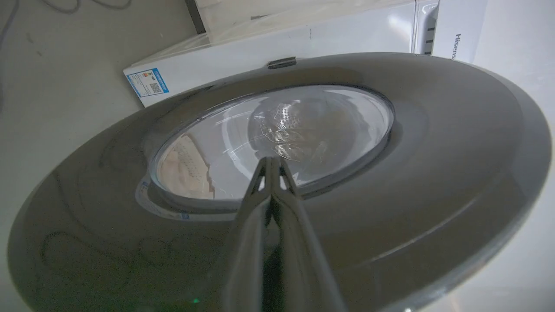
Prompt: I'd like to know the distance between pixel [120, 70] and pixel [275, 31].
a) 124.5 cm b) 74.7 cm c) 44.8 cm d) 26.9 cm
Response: c

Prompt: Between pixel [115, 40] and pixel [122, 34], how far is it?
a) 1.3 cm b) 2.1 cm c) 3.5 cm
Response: c

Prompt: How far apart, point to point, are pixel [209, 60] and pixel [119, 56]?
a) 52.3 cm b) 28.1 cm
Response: b

